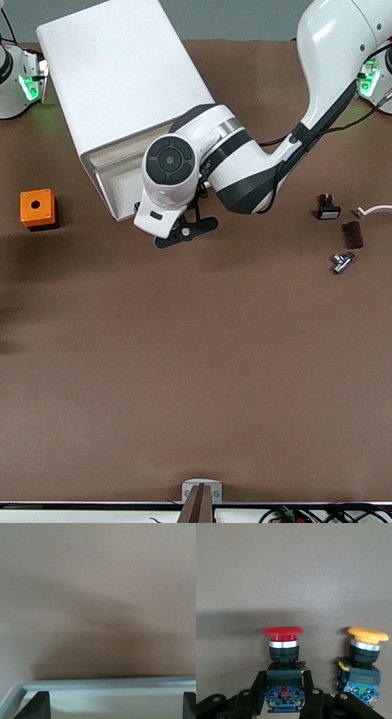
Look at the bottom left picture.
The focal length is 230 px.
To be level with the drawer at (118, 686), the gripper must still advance 131 millimeters.
